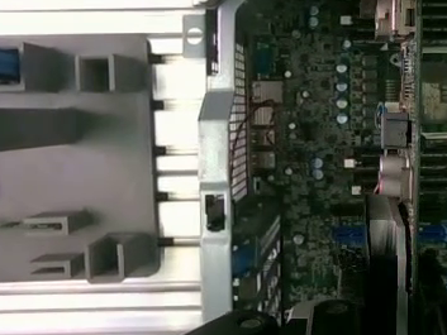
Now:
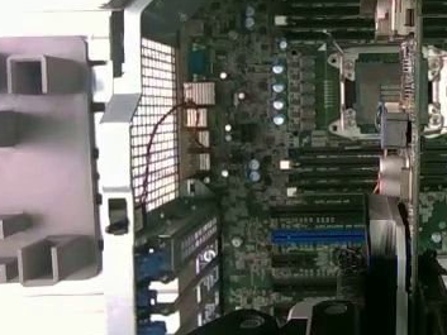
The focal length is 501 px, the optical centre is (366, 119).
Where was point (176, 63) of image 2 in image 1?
[245, 62]
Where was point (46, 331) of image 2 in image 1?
[105, 328]
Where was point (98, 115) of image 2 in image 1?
[159, 113]
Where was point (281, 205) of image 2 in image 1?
[343, 203]
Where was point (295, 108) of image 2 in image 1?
[357, 106]
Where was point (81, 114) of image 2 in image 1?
[142, 112]
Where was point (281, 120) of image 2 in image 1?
[344, 119]
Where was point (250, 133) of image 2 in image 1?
[312, 131]
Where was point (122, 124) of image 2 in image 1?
[220, 121]
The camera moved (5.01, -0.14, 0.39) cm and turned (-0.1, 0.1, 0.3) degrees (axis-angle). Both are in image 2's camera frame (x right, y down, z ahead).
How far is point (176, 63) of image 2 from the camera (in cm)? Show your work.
Match in image 1: (245, 62)
Lens distortion: small
With the camera's turn undone = (245, 62) rotated by (0.1, -0.1, -0.3) degrees = (244, 62)
Shift in x = 244 - 176 = 68 px
Pixels from centre = 244 - 366 = -122 px
Depth = (focal length * move right - pixels from centre * move ahead) / shift = (501 * 5.01 - (-122) * 0.39) / 68 = (2510.01 - (-47.58)) / 68 = 2557.59 / 68 = 37.6 cm
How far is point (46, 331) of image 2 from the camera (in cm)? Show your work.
Match in image 1: (105, 328)
Lens distortion: too large to triangulate
Depth by eye: about 42.9 cm
